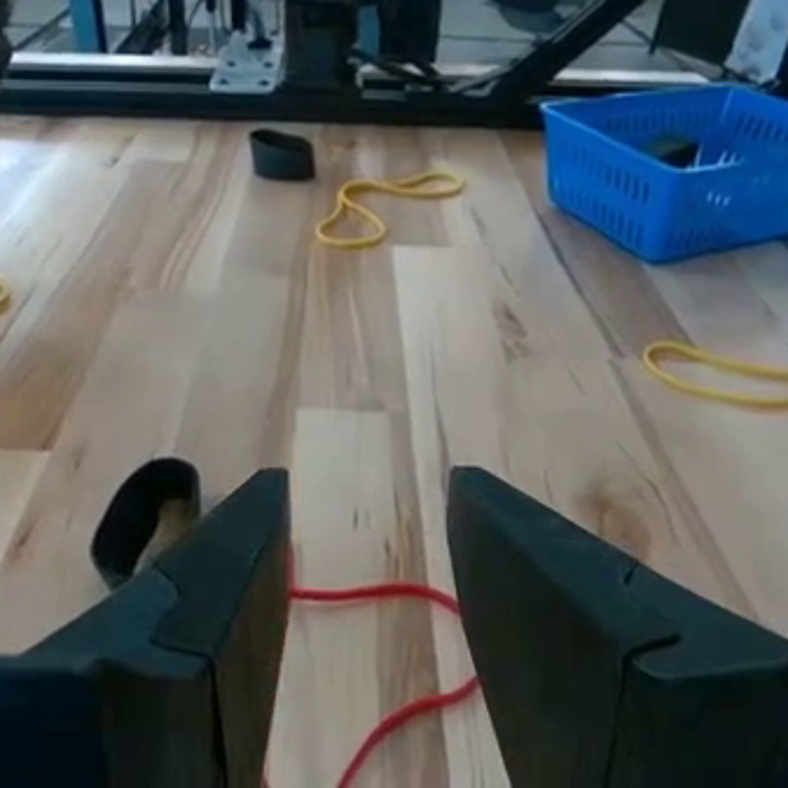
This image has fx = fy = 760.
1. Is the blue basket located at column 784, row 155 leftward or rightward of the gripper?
right
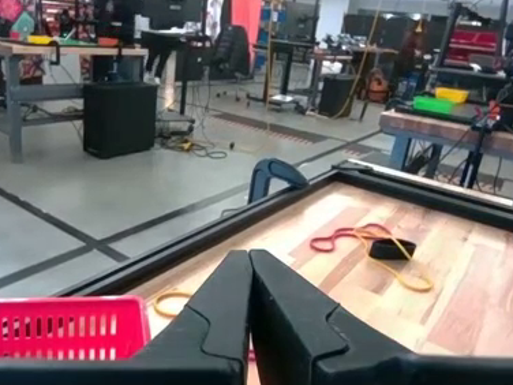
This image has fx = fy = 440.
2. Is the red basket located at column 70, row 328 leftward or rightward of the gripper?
left
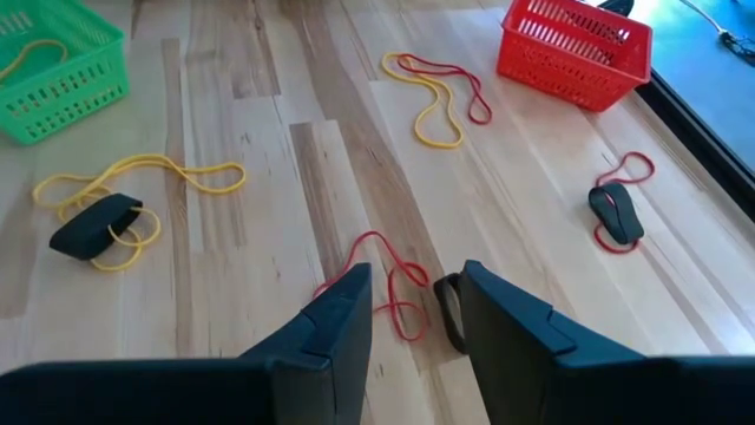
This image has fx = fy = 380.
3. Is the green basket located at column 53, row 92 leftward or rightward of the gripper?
left
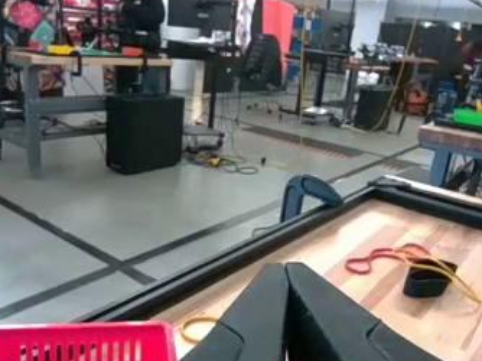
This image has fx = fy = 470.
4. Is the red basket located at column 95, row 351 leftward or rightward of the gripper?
left
